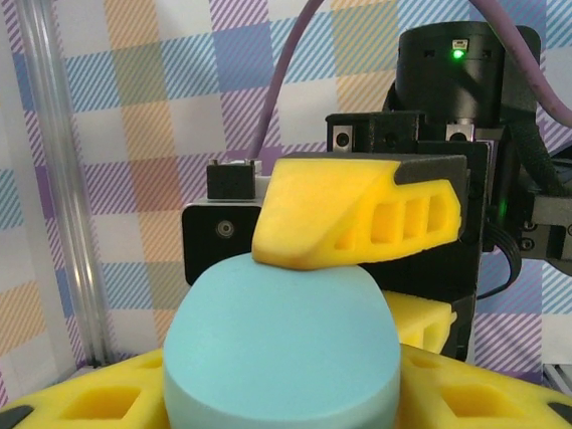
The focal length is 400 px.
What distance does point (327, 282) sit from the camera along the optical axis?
0.263 feet

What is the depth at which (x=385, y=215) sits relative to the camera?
0.098m

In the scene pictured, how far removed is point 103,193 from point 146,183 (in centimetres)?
8.7

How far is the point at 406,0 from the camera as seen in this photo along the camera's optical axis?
52.0cm

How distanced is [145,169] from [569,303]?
663 millimetres

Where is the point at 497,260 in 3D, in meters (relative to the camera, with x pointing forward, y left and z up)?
(0.549, -0.295, -0.065)

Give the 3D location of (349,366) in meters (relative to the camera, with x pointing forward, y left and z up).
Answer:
(0.059, -0.010, -0.023)

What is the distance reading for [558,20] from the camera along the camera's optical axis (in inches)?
19.00

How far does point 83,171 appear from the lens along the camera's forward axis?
2.231ft

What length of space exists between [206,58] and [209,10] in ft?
0.223

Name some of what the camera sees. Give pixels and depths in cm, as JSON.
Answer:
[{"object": "case", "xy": [280, 366], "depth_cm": 5.7}]

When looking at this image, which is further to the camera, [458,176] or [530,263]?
[530,263]

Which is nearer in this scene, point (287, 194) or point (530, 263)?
point (287, 194)

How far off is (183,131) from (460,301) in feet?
1.864

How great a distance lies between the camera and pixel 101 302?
71.5 centimetres

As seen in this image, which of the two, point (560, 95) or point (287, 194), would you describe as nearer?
point (287, 194)

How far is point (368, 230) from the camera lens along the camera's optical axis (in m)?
0.092

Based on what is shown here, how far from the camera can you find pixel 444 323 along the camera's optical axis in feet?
0.393
